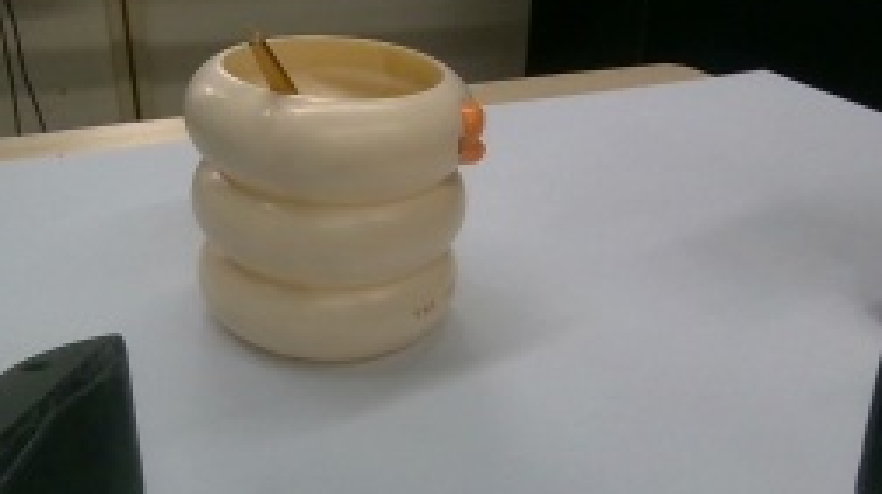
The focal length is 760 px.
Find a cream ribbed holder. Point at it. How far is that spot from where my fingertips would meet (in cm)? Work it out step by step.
Where the fingertips would meet: at (490, 355), depth ~ 11.2 cm
Cream ribbed holder: at (330, 194), depth ~ 24.1 cm
Forward = object depth - fingertip depth = 24.1 - 11.2 = 12.9 cm
Right of the fingertips ~ -3.8 cm
Down from the fingertips ~ -4.4 cm
Straight-line distance = sqrt(forward**2 + right**2 + down**2) = sqrt(12.9**2 + (-3.8)**2 + (-4.4)**2) = 14.1 cm
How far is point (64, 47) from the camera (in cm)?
134.2
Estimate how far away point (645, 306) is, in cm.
33.5
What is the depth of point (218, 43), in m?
1.503
